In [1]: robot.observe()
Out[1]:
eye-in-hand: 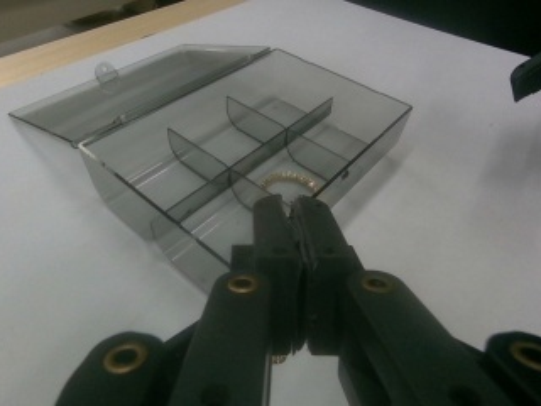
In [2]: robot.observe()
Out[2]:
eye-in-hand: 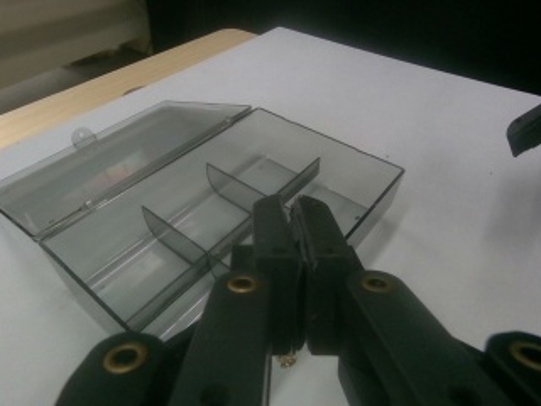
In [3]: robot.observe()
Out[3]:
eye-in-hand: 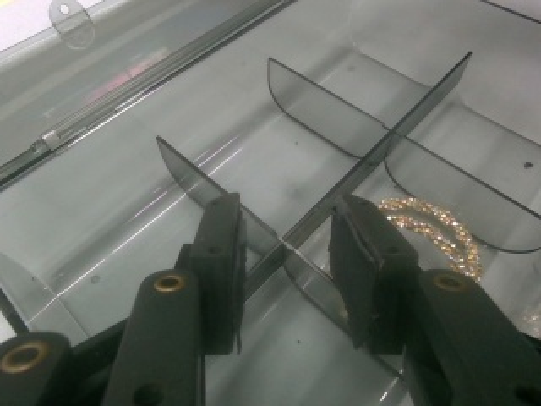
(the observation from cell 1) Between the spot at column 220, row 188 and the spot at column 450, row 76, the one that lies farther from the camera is the spot at column 450, row 76.
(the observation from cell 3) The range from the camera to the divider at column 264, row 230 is 11.1 cm.
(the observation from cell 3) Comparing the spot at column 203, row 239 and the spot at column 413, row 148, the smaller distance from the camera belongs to the spot at column 203, row 239.
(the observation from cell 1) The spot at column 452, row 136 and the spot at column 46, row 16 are 158.9 cm apart.
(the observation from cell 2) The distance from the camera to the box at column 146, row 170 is 22.9 cm.
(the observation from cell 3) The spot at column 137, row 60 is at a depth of 18.8 cm.
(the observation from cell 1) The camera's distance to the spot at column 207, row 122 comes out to 29.5 cm.
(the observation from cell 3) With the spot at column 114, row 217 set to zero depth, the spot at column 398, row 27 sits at 3.2 cm.
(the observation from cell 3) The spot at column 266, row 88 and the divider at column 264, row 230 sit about 9.0 cm from each other.
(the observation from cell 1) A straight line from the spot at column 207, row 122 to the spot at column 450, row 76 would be 26.5 cm long.
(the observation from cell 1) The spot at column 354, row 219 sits 24.2 cm from the camera.
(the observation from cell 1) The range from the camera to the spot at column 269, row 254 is 8.0 cm.
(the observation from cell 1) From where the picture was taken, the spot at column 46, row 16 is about 135.0 cm away.
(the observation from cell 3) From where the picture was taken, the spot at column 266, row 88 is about 17.6 cm away.
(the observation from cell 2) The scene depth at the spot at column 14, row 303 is 20.3 cm.
